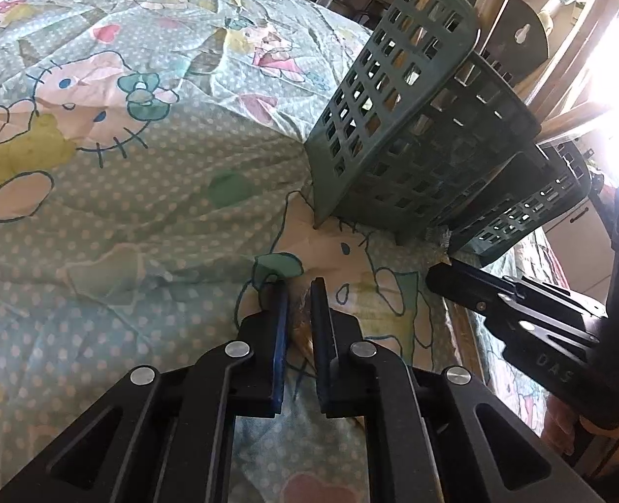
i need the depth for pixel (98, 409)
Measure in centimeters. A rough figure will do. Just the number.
5
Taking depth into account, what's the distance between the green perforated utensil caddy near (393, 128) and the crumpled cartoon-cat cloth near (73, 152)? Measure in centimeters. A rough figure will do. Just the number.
13
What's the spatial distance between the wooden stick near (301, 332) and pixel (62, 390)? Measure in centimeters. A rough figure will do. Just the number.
9
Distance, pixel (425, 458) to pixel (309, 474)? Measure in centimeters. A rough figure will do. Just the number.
6
